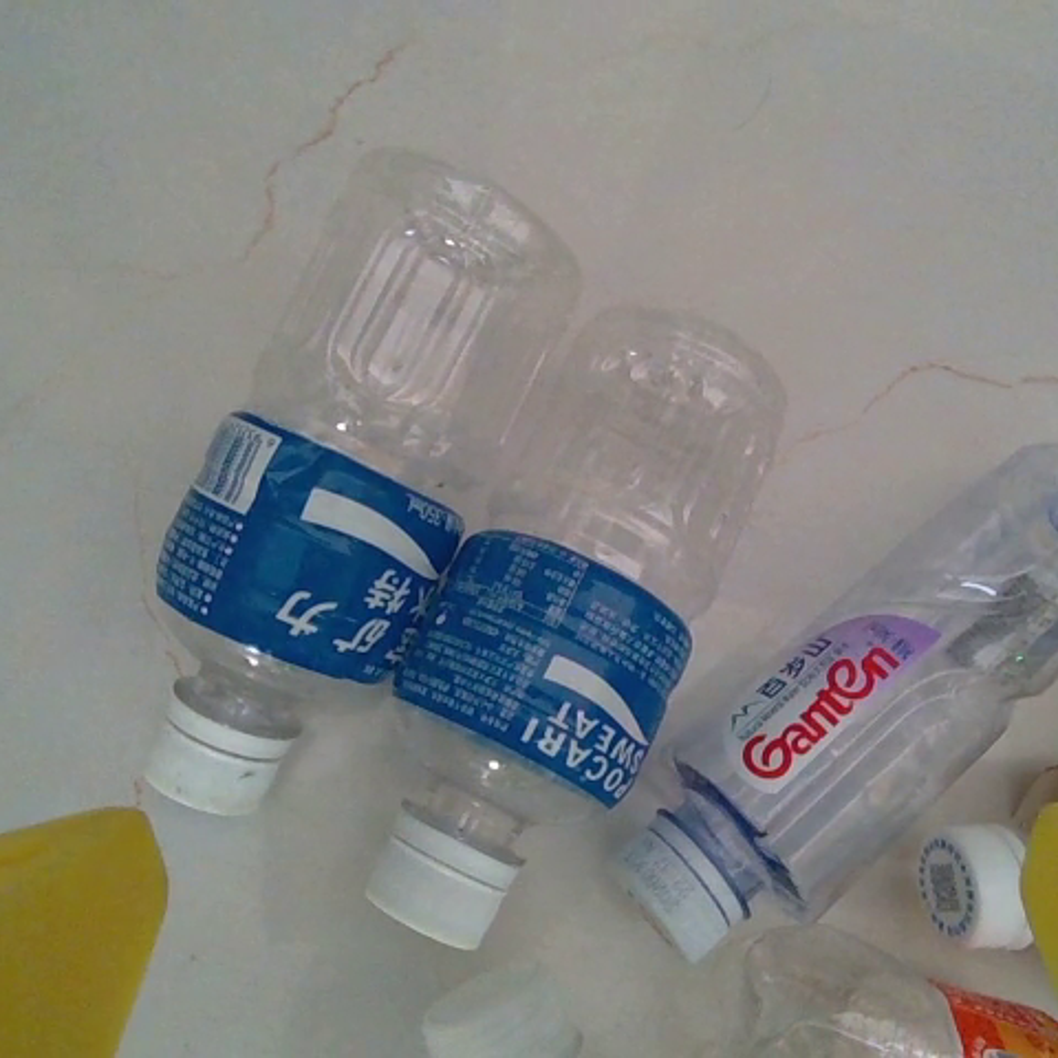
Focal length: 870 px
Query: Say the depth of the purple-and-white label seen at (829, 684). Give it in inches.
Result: 8.4
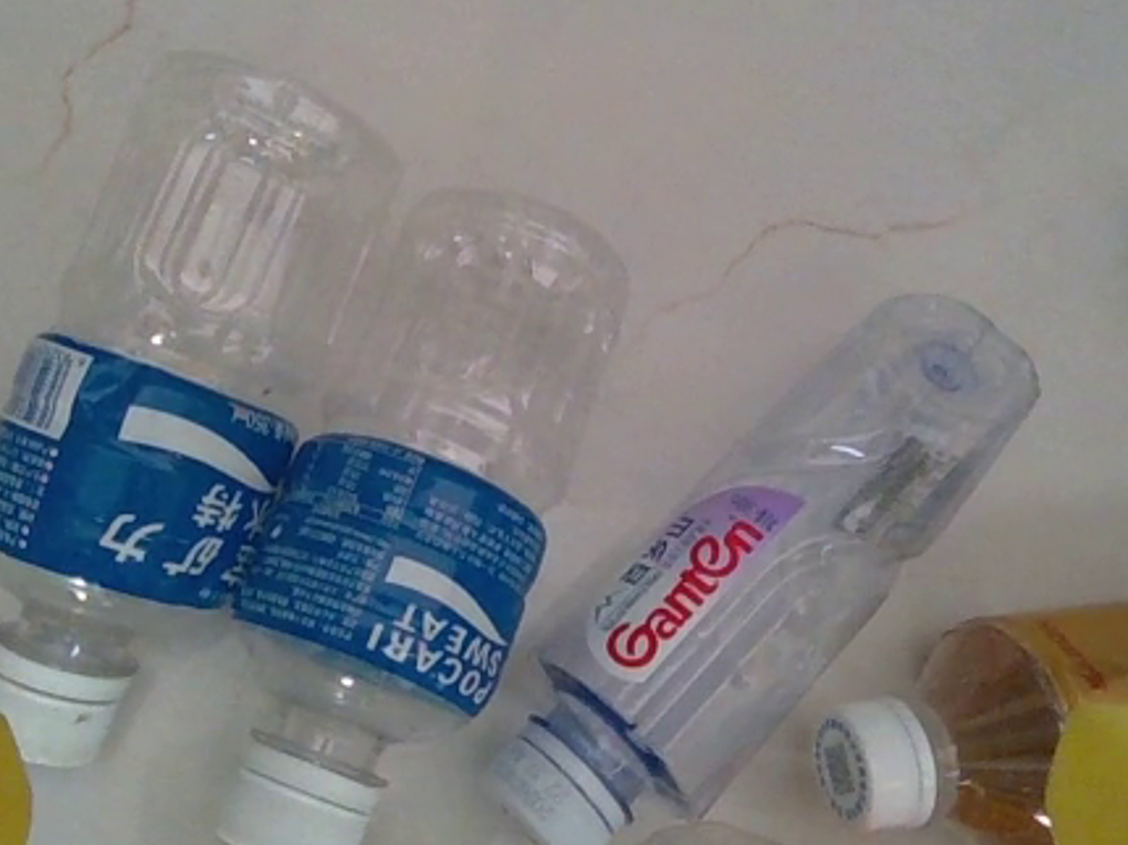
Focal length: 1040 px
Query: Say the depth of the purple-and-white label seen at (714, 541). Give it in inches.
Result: 9.7
